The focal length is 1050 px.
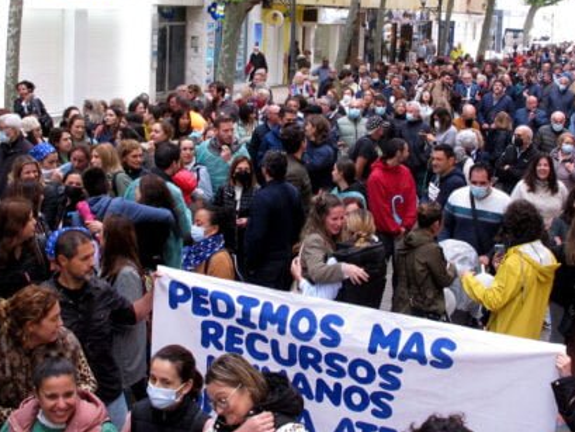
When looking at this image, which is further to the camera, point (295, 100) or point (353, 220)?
point (295, 100)

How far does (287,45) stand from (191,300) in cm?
3638

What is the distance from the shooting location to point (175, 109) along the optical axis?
1209 cm

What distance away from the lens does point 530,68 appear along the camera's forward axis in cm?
2955

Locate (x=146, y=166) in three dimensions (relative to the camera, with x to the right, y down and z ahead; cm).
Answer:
(-122, -43, 911)

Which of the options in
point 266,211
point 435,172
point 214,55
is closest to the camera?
point 266,211

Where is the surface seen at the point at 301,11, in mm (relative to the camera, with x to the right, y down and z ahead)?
(568, -8234, 42274)

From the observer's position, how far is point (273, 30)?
40029mm

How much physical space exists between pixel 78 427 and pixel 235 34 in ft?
61.9

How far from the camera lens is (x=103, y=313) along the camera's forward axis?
5450 mm

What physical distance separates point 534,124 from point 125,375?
10257mm

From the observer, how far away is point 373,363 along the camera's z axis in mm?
5751

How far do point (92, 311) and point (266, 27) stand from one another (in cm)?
3480

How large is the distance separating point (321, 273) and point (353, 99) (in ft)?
25.6

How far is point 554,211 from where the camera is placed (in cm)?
921

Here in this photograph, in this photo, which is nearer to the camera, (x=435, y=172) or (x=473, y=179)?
(x=473, y=179)

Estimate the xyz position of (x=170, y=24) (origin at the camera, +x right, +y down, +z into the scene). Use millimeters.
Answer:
(-3503, -5741, 31450)

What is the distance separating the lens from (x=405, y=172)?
9.51m

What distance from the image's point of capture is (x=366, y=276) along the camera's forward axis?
678 centimetres

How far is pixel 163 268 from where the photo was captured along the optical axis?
6260 mm

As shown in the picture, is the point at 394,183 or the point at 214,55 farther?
the point at 214,55

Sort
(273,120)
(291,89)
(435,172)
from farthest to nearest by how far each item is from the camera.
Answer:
(291,89), (273,120), (435,172)

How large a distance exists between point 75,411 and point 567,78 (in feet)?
56.2
